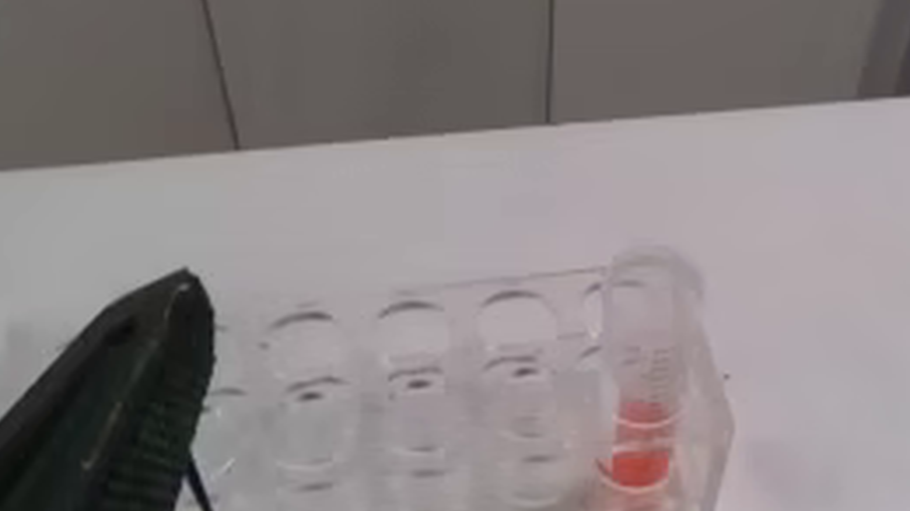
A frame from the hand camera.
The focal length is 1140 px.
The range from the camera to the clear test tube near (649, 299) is 0.336 meters.
